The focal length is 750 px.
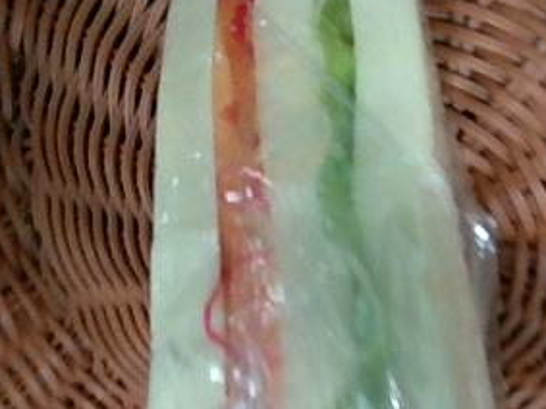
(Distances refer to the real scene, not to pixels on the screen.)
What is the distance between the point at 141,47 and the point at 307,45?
6.2cm

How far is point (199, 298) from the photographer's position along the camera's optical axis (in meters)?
0.12

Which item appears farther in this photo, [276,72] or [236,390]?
[276,72]

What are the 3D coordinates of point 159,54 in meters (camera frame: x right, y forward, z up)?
(-0.026, 0.184, 0.035)

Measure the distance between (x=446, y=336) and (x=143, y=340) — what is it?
0.12 m

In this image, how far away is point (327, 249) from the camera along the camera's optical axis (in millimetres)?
119

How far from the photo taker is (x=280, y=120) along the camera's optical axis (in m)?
0.13

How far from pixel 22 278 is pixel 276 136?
120 mm

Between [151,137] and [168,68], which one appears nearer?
[168,68]

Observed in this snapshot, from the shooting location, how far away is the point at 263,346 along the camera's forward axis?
0.12 meters

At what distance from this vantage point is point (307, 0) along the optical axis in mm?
142

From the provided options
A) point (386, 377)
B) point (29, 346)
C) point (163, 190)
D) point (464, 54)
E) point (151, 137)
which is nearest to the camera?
point (386, 377)

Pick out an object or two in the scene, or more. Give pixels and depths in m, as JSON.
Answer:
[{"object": "sandwich", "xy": [315, 373], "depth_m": 0.112}]

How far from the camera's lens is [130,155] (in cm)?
19.5

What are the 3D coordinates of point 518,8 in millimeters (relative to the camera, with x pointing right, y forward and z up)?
(53, 159, 42)

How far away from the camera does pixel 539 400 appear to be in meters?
0.18

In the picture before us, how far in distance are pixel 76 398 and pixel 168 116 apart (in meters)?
0.12

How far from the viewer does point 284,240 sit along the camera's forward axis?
121 mm
